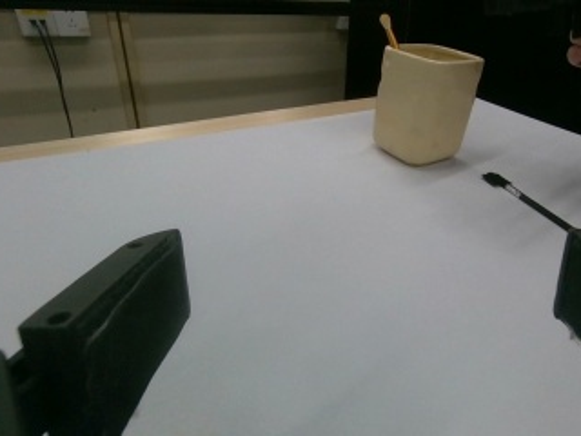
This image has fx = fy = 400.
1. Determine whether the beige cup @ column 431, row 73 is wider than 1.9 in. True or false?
true
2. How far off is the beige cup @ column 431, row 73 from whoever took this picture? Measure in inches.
14.5
